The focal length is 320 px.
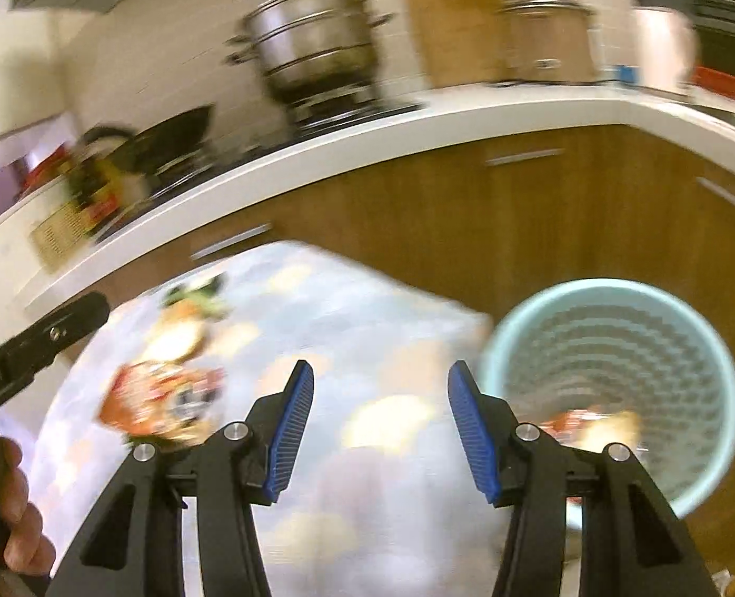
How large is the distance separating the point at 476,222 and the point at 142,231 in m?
0.57

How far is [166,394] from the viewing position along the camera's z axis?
0.23 m

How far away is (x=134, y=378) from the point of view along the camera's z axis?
0.744ft

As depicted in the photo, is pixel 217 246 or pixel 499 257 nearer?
pixel 217 246

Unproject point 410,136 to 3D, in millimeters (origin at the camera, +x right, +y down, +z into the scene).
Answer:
(60, -231, 419)

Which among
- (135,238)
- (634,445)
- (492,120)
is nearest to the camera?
(634,445)

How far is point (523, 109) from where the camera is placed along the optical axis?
39.5cm

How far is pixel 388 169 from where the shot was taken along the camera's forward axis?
17.95 inches

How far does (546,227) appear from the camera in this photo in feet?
1.78

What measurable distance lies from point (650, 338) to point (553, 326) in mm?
134

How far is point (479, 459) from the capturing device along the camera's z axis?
0.08m

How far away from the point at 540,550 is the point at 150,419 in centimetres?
26.4

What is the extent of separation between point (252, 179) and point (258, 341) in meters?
0.26

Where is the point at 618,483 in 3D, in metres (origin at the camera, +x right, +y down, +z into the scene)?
(0.060, 0.046, 0.051)

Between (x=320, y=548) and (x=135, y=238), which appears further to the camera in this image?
(x=135, y=238)

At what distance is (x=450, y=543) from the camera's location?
13.5 centimetres

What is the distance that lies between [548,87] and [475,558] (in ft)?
2.63

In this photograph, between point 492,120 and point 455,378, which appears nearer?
point 455,378

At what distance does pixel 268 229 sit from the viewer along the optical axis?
0.49 meters

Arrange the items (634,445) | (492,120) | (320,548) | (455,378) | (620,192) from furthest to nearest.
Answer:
(620,192) → (492,120) → (634,445) → (320,548) → (455,378)

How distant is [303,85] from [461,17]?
60.1 cm

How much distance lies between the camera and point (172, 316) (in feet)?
1.05

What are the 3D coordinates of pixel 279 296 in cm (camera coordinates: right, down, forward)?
(-9.2, -0.2, 33.3)
